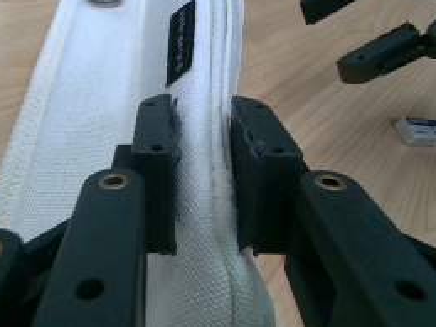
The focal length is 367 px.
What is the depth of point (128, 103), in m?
0.19
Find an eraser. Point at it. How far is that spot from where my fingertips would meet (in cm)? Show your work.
Where the fingertips would meet: pixel (211, 139), depth ≈ 11.2 cm
Eraser: pixel (423, 130), depth ≈ 27.1 cm
Forward = object depth - fingertip depth = 27.1 - 11.2 = 15.9 cm
Right of the fingertips ≈ 17.3 cm
Down from the fingertips ≈ -0.4 cm
Straight-line distance = sqrt(forward^2 + right^2 + down^2) = sqrt(15.9^2 + 17.3^2 + (-0.4)^2) = 23.5 cm
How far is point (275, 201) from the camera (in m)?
0.08
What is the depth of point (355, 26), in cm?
35.9
